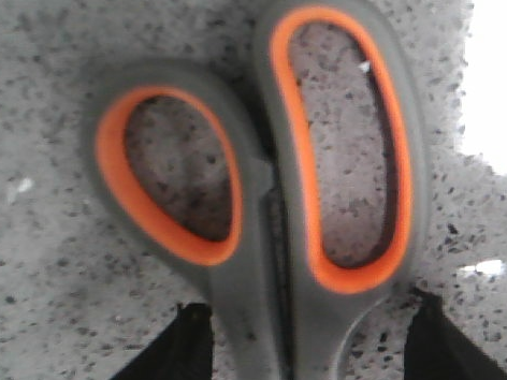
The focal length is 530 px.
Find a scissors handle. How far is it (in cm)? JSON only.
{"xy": [334, 295], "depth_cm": 12.5}
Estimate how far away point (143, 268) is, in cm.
14.0
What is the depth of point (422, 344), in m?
0.104
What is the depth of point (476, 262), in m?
0.131
